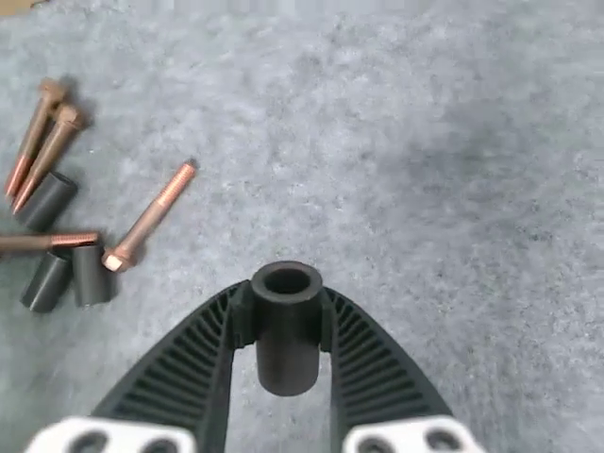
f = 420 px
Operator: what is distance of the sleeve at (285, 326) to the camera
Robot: Roughly 4.6 in from the viewpoint.
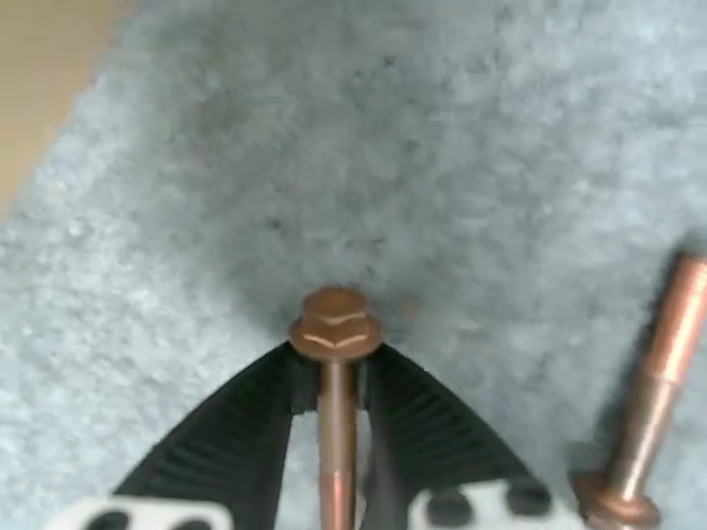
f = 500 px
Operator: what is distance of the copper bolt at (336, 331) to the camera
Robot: Roughly 4.1 in from the viewpoint.
